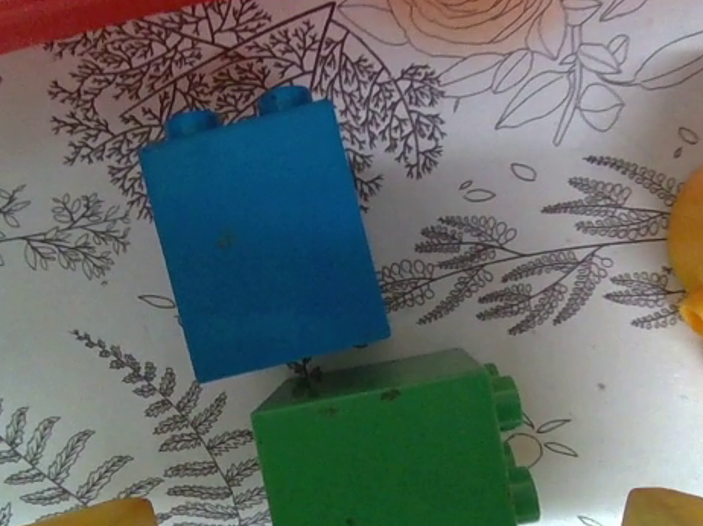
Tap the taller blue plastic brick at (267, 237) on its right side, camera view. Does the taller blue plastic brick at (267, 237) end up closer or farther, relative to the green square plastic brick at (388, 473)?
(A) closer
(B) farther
(B) farther
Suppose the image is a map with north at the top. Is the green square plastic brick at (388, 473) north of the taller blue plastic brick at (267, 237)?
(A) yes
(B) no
(B) no
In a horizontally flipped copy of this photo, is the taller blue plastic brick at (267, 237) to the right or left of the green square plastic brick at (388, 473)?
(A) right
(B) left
(A) right
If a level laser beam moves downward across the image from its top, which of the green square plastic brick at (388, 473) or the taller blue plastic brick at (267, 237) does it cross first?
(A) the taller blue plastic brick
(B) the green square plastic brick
(A) the taller blue plastic brick
